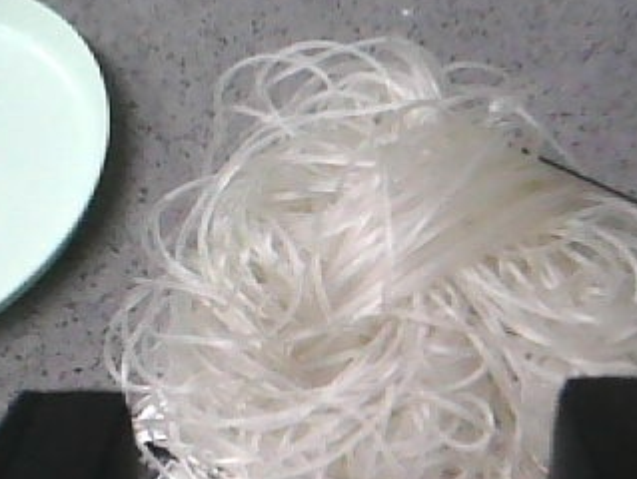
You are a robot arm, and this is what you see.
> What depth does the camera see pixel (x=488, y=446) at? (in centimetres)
Around 27.3 cm.
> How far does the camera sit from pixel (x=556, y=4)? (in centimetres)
44.0 cm.
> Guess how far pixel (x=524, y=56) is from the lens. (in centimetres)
Depth: 42.4 cm.
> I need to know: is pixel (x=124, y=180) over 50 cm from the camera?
No.
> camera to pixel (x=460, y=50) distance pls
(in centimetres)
Looks like 42.8 cm.
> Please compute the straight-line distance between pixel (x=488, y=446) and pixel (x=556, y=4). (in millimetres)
I get 240 mm.
